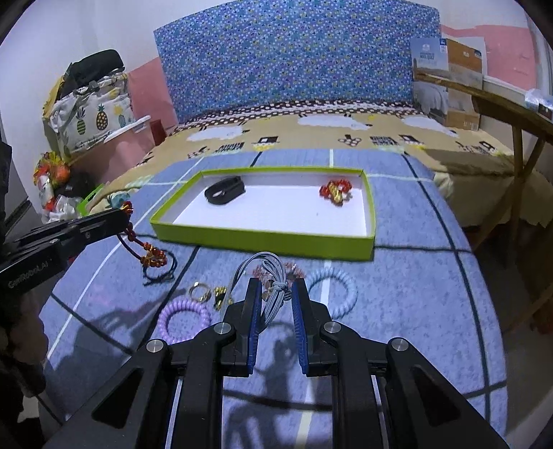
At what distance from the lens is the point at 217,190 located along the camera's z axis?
36.0 cm

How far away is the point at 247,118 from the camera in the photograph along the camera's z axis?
113.7 cm

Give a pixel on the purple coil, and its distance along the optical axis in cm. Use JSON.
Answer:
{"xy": [184, 314], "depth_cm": 19.0}

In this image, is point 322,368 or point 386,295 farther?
point 386,295

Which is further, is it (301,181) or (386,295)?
(301,181)

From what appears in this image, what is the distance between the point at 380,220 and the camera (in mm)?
259

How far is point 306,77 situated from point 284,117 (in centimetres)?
41.5

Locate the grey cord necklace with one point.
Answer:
(267,272)

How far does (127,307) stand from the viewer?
0.20 m

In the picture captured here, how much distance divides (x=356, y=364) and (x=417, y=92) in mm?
1588

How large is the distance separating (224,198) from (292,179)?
4.31 inches

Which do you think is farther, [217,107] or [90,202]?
[217,107]

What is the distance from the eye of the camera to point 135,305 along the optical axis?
0.654ft

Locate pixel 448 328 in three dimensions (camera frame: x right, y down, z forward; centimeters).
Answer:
(15.2, 9.0, 13.5)

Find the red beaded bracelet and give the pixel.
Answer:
(150,254)

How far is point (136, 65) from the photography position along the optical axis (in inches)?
43.40

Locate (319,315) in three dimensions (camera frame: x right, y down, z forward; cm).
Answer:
(1.8, 3.7, 8.4)

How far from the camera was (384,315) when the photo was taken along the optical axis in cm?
16.4

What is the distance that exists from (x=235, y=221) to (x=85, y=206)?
0.99 m

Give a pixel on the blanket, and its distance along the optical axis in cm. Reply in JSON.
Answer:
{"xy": [402, 276], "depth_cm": 19.0}

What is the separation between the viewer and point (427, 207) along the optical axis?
0.26 metres
